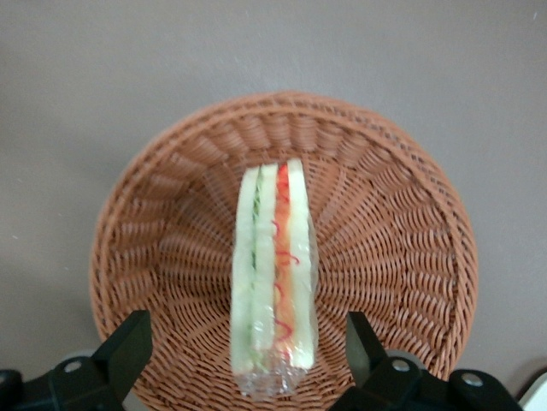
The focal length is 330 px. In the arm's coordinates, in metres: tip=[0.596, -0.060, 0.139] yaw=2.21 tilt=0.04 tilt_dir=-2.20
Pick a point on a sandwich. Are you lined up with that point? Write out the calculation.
Sandwich: at (275, 274)
Going straight down, the gripper lands at: (255, 293)
Gap right in the image: about 0.012 m
Gap up in the image: about 0.009 m
Image right, in the arm's axes = (cos(yaw), sin(yaw)) = (cos(2.21), sin(2.21)) = (-0.597, 0.803)
Image up, in the arm's axes = (-sin(yaw), cos(yaw)) = (-0.803, -0.597)
Move = gap right * image right + gap up * image up = 0.012 * (-0.597, 0.803) + 0.009 * (-0.803, -0.597) = (-0.014, 0.004) m
New position = tip + move = (0.596, -0.060) + (-0.014, 0.004) = (0.582, -0.056) m
Length of the move = sqrt((-0.014)^2 + 0.004^2) = 0.015 m
Lined up (within 0.02 m)? 0.015 < 0.02, so yes
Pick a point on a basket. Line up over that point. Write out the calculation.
Basket: at (385, 206)
Going straight down, the gripper lands at: (255, 293)
Gap right in the image: about 0.104 m
Gap up in the image: about 0.038 m
Image right, in the arm's axes = (cos(yaw), sin(yaw)) = (cos(2.21), sin(2.21)) = (-0.597, 0.803)
Image up, in the arm's axes = (-sin(yaw), cos(yaw)) = (-0.803, -0.597)
Move = gap right * image right + gap up * image up = 0.104 * (-0.597, 0.803) + 0.038 * (-0.803, -0.597) = (-0.093, 0.061) m
New position = tip + move = (0.596, -0.060) + (-0.093, 0.061) = (0.503, 0.001) m
Length of the move = sqrt((-0.093)^2 + 0.061^2) = 0.111 m
Lined up already (within 0.02 m)? 0.111 >= 0.02, so no
